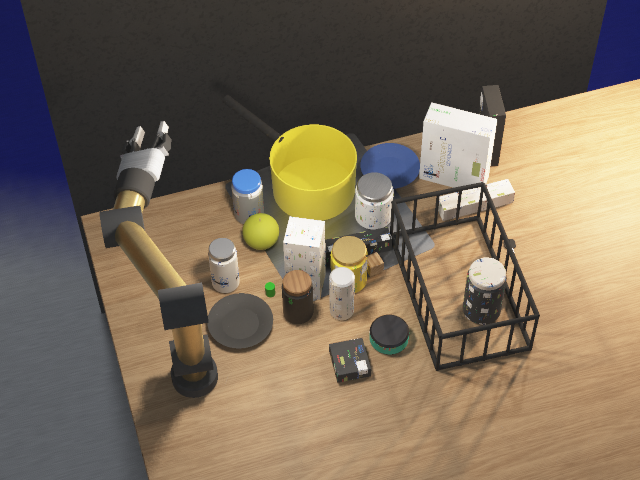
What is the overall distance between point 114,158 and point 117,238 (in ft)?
2.867

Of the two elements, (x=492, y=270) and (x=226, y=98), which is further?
(x=226, y=98)

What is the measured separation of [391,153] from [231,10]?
1.674 feet

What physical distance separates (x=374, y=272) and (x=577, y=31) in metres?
1.065

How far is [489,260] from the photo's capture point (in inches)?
108.48

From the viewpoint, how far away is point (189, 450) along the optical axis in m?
2.654

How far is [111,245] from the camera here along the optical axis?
8.360 ft

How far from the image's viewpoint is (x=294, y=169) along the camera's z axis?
3094mm

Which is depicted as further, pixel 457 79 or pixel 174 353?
pixel 457 79

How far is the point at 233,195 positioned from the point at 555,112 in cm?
84.8

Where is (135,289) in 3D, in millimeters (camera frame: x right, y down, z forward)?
(-411, 110, 2896)

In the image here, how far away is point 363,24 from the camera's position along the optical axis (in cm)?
325.6

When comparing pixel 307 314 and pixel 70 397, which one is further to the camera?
pixel 70 397

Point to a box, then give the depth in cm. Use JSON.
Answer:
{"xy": [350, 360], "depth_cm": 274.5}

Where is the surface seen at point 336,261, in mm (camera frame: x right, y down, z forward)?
(36, 46, 2803)

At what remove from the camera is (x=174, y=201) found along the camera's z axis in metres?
3.045

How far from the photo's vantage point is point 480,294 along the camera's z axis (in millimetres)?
2736

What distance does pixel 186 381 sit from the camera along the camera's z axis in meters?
2.711
